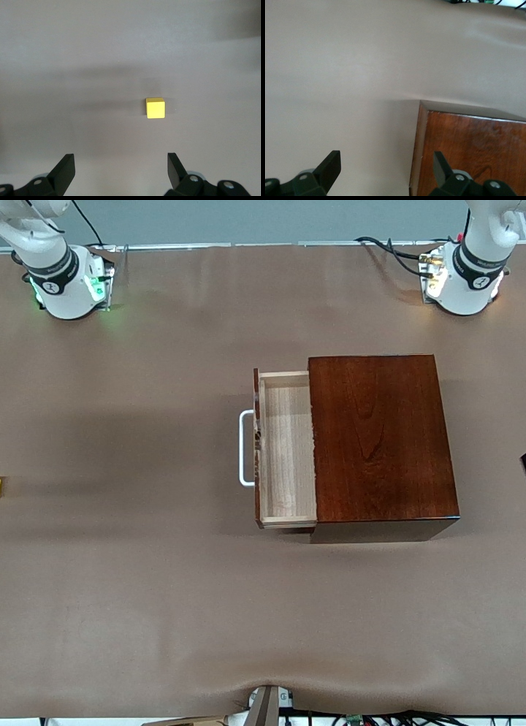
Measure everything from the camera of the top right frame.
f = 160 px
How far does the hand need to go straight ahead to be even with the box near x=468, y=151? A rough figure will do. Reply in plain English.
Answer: 20cm along the approach axis.
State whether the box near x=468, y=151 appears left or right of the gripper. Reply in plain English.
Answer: Going by the photo, right.
